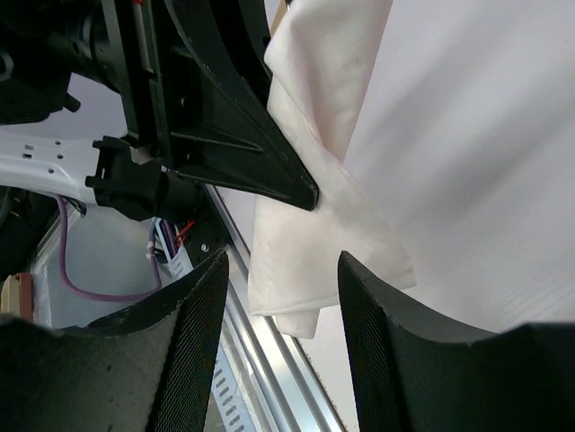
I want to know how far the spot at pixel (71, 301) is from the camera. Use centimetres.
It's about 66.8 centimetres away.
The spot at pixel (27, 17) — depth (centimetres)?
The spot at pixel (27, 17) sits about 18.7 centimetres away.
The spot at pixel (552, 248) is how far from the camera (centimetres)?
The depth is 25.5 centimetres.
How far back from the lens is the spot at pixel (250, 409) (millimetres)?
Approximately 372 millimetres.
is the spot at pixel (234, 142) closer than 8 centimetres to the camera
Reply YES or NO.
NO
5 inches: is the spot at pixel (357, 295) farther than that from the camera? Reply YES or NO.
NO
